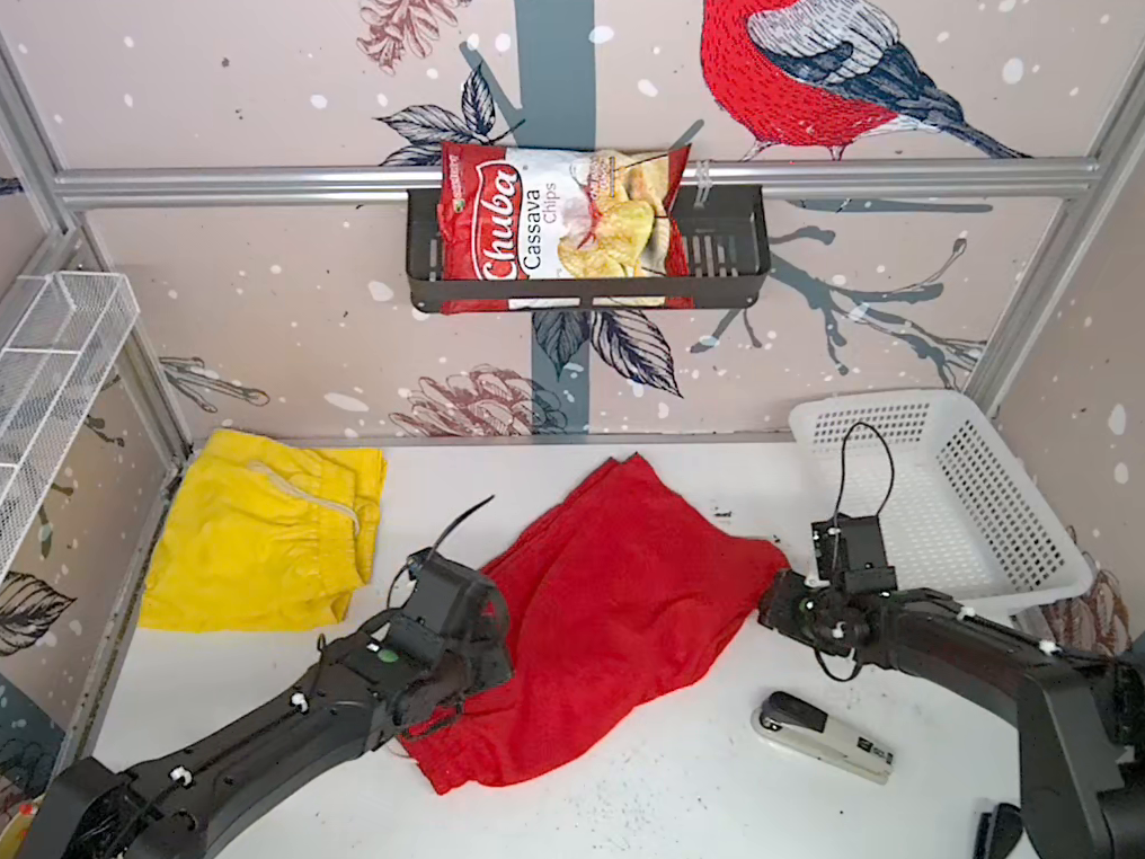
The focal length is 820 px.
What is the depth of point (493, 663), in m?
0.786
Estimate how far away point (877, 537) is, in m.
0.780
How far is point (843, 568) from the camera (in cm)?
78.8
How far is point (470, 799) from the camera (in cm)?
88.9
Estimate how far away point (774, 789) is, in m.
0.898
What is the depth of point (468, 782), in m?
0.884
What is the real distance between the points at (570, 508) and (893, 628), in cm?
53.2
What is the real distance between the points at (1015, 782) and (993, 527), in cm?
65.8
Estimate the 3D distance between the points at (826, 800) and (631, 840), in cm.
22.5
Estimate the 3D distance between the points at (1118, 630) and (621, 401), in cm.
69.3
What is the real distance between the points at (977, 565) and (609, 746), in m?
0.567
